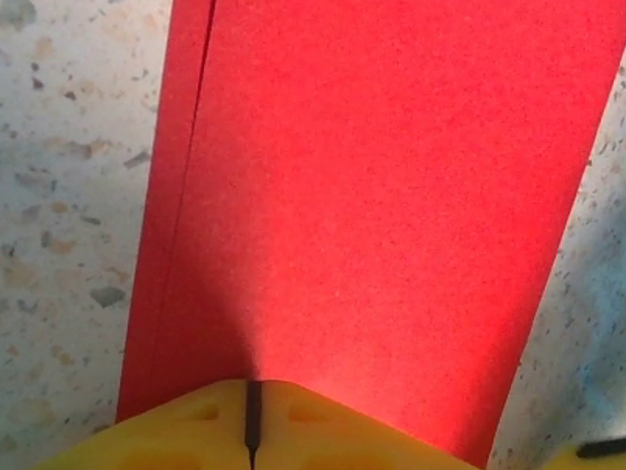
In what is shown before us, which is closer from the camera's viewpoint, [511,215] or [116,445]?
[116,445]

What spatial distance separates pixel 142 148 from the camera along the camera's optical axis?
7.0cm

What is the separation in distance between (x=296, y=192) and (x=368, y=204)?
0.050 feet

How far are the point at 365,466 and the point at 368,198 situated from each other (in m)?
0.04

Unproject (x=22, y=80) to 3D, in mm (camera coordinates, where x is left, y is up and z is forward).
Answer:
(30, 16, 59)

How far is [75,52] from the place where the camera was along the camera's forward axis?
61 mm

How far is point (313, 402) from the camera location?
0.08 m

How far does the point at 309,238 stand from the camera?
0.09 metres

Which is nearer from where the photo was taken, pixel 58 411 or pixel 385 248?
pixel 58 411

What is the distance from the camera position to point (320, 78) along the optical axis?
3.30 inches

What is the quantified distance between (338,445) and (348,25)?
55 millimetres

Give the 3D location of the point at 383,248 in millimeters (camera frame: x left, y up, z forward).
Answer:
(-12, -2, 105)

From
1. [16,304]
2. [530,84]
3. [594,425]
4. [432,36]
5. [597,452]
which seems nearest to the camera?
[16,304]

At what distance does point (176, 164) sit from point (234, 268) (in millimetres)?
19

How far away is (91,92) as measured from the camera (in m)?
0.06

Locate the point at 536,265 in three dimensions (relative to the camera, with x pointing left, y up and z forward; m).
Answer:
(-0.048, -0.006, 0.139)

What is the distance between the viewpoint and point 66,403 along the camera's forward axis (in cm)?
7.6

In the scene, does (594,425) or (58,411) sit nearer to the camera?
(58,411)

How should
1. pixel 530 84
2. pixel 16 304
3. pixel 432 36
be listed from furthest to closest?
pixel 530 84, pixel 432 36, pixel 16 304

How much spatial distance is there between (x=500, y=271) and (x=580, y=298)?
0.128 ft

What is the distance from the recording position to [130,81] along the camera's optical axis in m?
0.07

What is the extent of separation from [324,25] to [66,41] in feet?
0.12

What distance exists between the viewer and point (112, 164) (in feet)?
0.23
